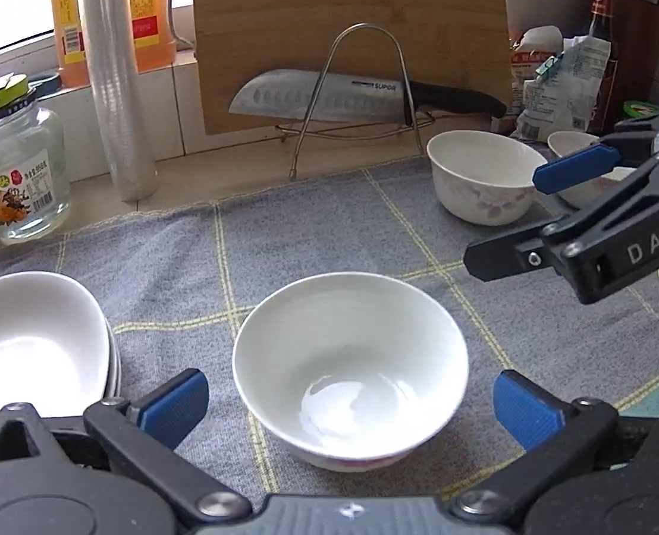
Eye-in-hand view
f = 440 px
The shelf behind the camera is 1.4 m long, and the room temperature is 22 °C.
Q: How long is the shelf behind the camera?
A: The shelf behind the camera is 1.4 m long.
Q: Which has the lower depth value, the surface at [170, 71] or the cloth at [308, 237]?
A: the cloth at [308, 237]
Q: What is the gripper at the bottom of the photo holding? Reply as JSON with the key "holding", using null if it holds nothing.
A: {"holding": null}
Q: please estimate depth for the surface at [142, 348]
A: 257 mm
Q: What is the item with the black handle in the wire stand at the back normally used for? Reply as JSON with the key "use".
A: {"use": "cutting and chopping food"}
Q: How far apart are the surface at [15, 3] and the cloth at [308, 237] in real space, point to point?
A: 531 mm
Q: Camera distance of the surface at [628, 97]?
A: 504 mm
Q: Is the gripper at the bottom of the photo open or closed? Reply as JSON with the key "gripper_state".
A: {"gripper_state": "open"}
